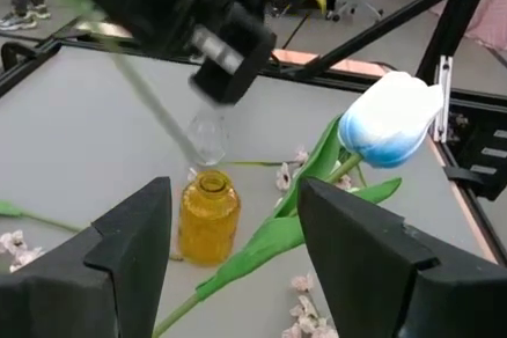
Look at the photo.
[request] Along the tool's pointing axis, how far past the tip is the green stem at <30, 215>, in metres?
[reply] 0.271 m
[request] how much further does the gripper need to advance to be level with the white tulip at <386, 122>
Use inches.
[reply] 2.2 in
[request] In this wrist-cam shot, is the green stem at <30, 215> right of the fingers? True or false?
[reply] false
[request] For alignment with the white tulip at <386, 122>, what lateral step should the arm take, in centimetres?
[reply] 7.0 cm to the right
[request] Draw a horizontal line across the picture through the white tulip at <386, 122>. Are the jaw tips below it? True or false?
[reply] true
